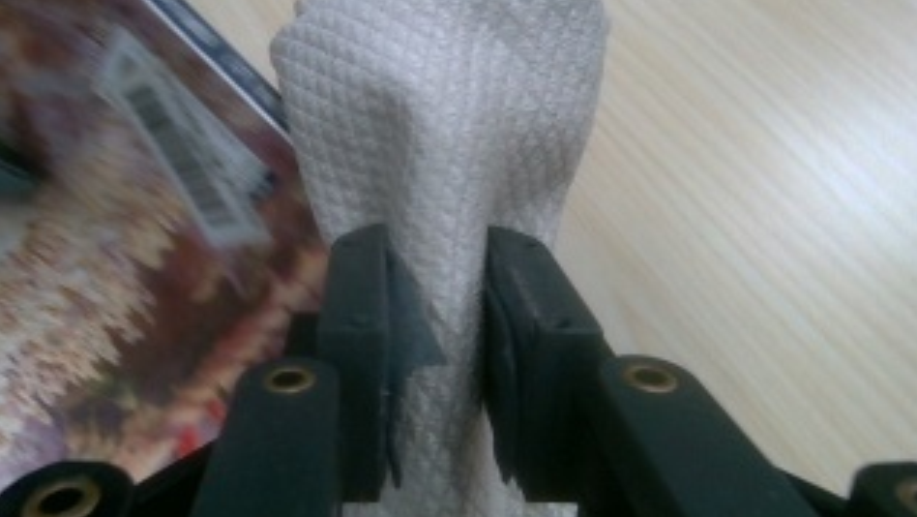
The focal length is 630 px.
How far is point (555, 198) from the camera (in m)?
0.113
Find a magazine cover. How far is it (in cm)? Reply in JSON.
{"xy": [50, 335], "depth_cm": 16.4}
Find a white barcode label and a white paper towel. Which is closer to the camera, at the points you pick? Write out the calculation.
White barcode label: at (216, 169), depth ≈ 12.5 cm
White paper towel: at (439, 59), depth ≈ 9.3 cm
Compare the depths: 9.3 < 12.5
Closer: white paper towel
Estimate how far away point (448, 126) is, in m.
0.091
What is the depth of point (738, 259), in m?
0.217
